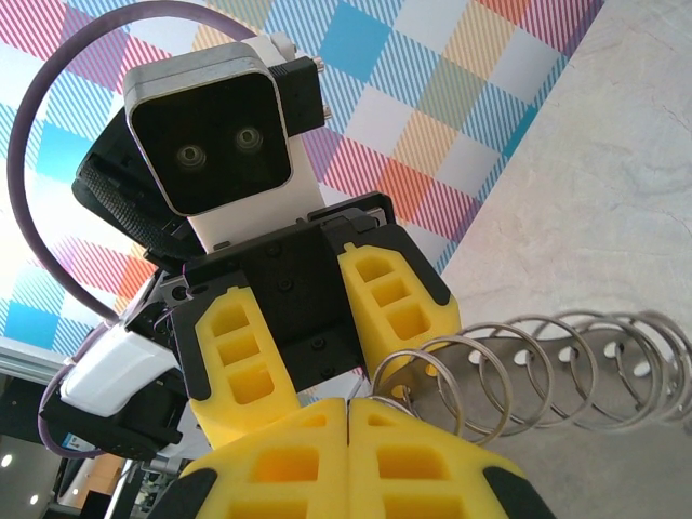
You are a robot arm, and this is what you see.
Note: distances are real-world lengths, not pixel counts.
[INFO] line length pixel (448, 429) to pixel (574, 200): 18.6 in
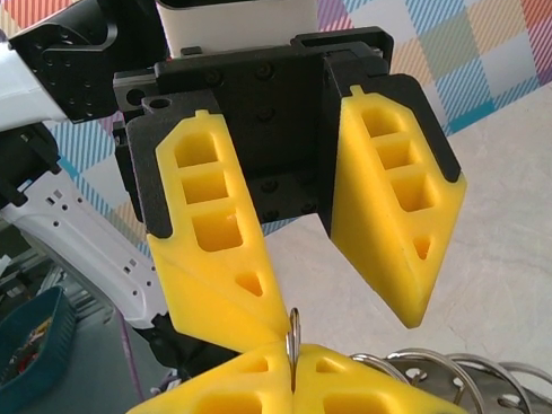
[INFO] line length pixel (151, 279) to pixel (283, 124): 15.2 in
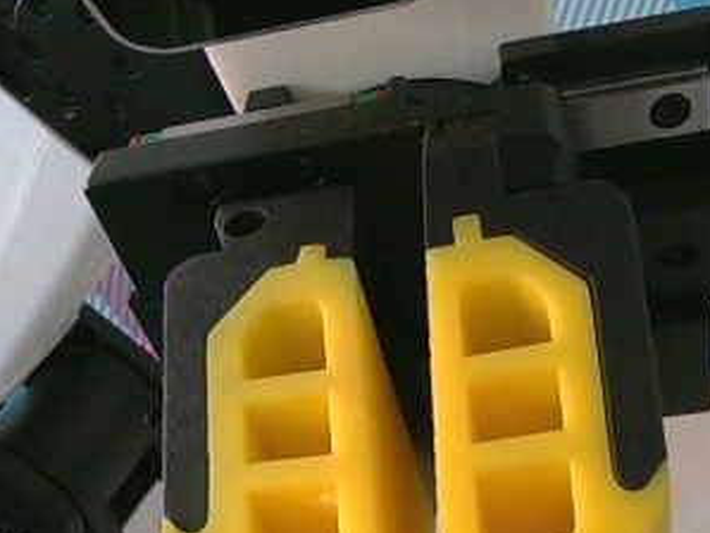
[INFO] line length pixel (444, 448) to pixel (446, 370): 0.4 in
